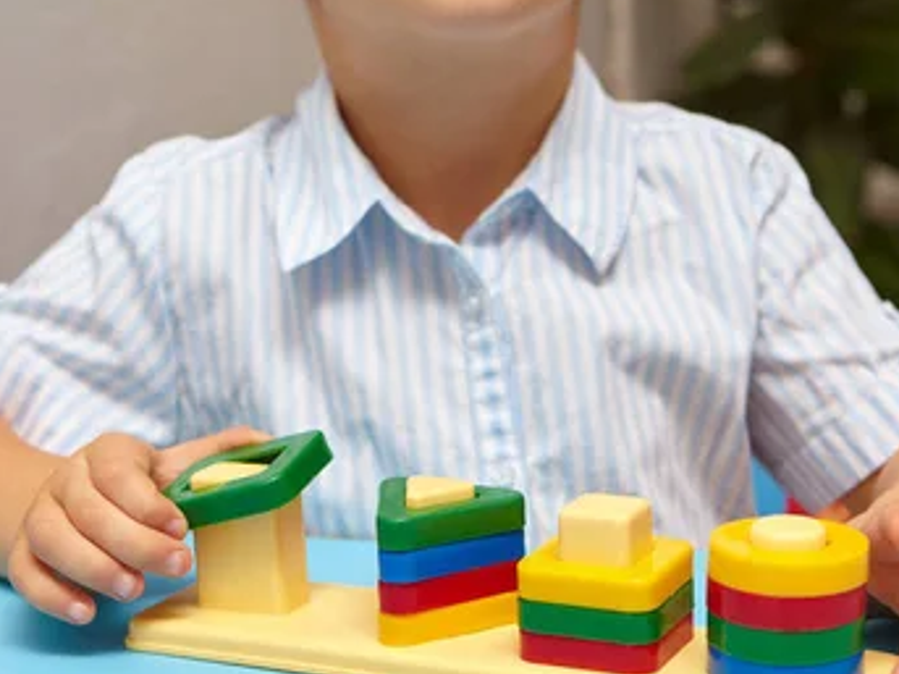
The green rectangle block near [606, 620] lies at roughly 94 cm from the camera.
